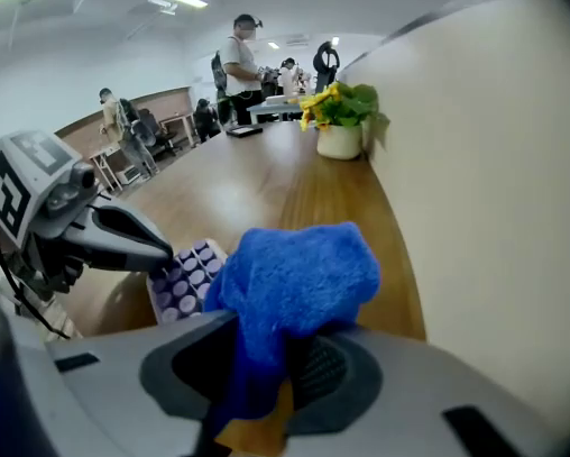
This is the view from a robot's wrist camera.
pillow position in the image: not in the image
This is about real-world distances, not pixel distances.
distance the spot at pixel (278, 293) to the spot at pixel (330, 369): 4.6 cm
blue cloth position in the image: (297, 265)
